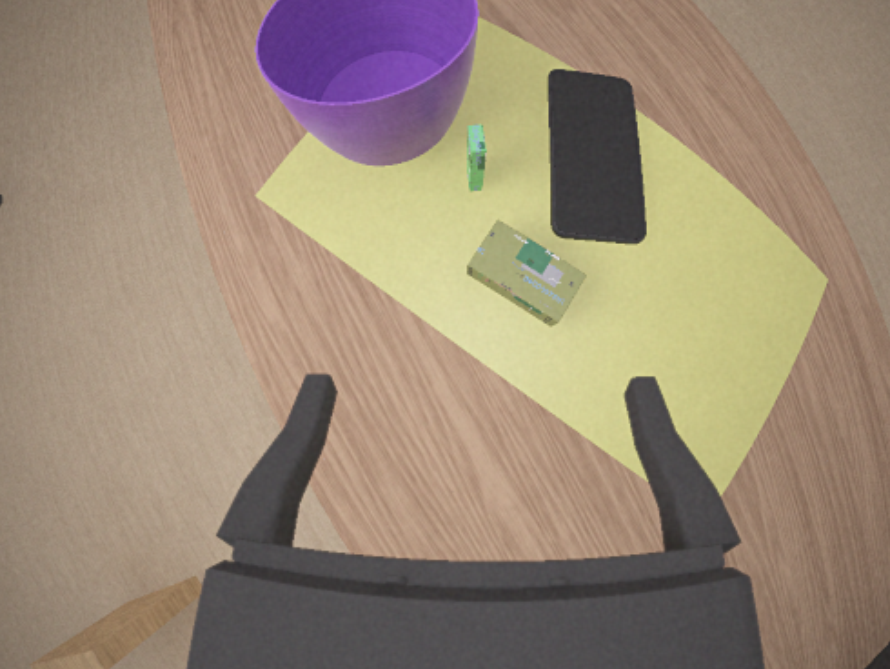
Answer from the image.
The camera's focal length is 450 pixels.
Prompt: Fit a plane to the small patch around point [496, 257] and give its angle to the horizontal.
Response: About 0°.

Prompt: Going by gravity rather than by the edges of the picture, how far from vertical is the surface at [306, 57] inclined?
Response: About 9°.

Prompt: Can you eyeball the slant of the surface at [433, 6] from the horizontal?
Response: About 84°.

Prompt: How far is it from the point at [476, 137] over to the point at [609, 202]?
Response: About 4.4in.

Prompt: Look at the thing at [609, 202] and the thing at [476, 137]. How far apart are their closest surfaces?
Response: About 1.9in.

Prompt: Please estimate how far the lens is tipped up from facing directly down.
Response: About 5°.

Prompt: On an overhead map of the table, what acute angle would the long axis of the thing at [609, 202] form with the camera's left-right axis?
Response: About 87°.

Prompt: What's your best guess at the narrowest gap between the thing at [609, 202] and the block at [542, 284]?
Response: About 0.8in.

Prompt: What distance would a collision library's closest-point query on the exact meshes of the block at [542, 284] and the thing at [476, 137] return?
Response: About 1.3in.

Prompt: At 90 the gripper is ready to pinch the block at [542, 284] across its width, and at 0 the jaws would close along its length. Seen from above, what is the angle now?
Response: About 32°.

